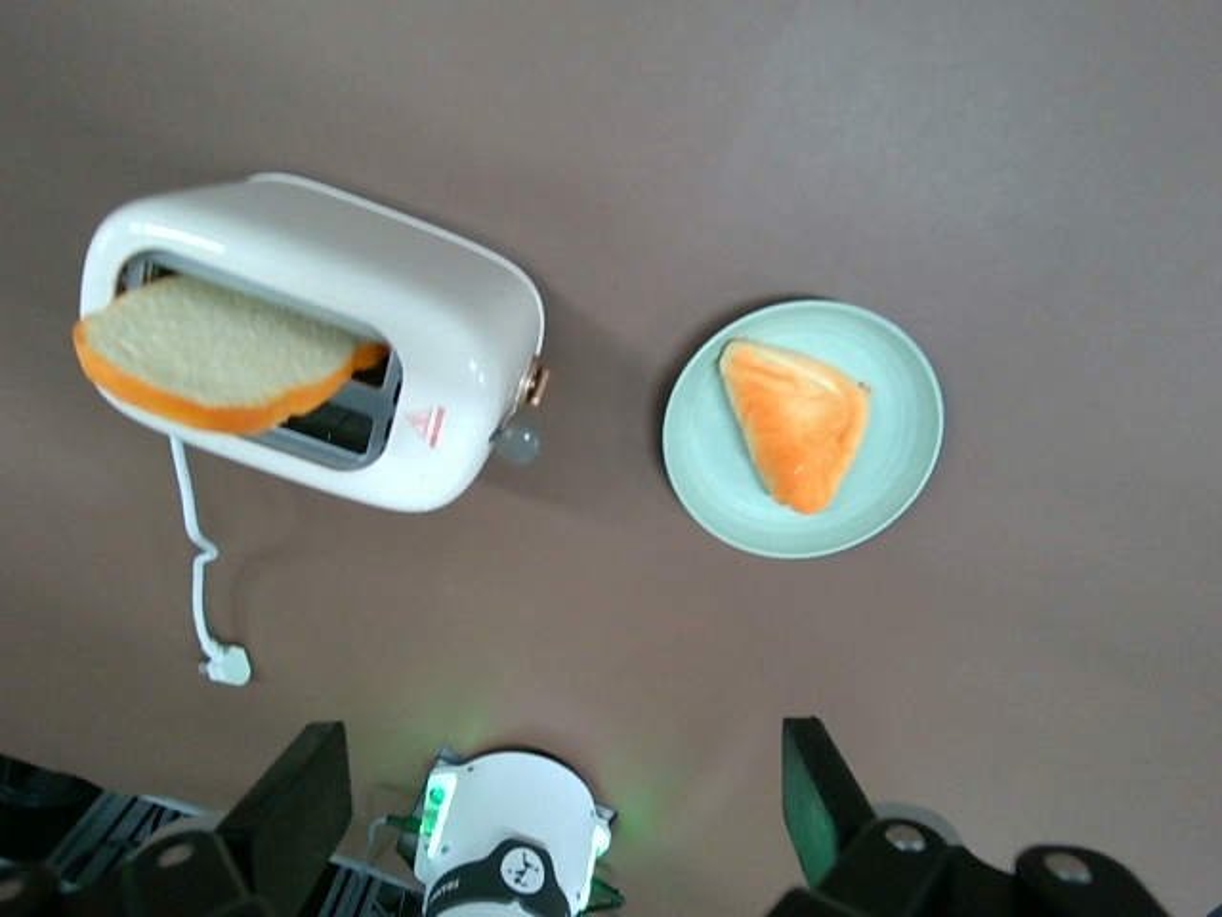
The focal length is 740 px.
- Moving the toaster toward the bread slice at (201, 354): is that a move to the left or to the right in this view?
- left
- In the wrist camera image, does the light green plate at (715, 482) need to be moved right or left to be at the toaster?
- left
- Would carrying the bread slice to the light green plate at (715, 482) move it farther from the camera or closer to the camera?
- farther
